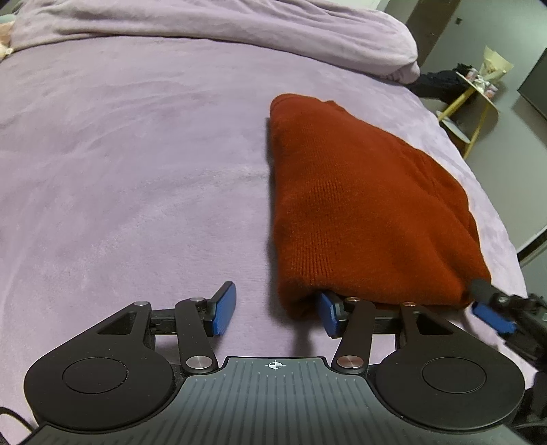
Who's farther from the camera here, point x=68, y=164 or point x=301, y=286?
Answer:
Point x=68, y=164
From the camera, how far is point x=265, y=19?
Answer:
About 19.2 in
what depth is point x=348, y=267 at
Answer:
About 5.2 in
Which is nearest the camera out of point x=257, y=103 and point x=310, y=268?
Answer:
Point x=310, y=268
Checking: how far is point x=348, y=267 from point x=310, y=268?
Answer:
About 0.8 in
